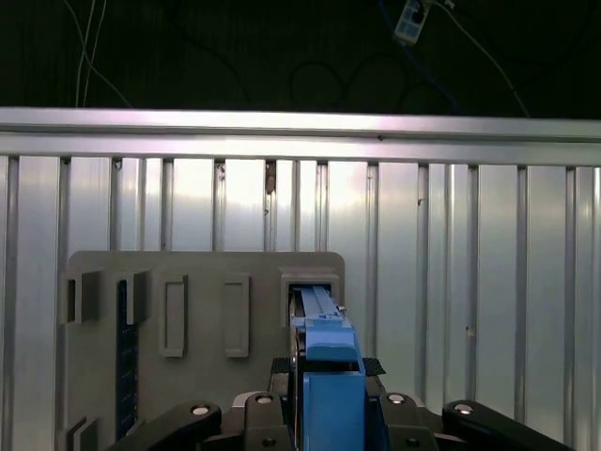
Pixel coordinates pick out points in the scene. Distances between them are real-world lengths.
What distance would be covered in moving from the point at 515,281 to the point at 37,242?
375mm

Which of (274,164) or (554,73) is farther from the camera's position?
(554,73)

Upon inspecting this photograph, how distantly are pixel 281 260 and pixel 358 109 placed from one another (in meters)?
0.937

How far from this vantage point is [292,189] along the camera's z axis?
290 millimetres

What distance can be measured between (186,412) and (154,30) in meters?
1.264

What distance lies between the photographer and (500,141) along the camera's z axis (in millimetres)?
293

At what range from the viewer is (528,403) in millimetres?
291

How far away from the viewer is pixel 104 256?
0.277 meters

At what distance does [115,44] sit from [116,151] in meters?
1.046

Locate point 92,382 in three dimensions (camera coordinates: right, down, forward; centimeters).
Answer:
(-15.4, 11.3, 27.5)

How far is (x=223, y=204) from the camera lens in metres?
0.290

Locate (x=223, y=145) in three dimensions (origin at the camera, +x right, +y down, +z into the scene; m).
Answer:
(-0.059, -0.067, 0.289)

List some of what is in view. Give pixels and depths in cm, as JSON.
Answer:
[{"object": "disk", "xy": [331, 385], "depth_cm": 12.6}]

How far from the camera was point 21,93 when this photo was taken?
1107mm

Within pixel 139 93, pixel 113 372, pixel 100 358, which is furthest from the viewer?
pixel 139 93

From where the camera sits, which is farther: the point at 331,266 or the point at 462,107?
the point at 462,107

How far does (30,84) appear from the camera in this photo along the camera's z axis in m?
1.107

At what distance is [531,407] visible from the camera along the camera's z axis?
29.1 cm
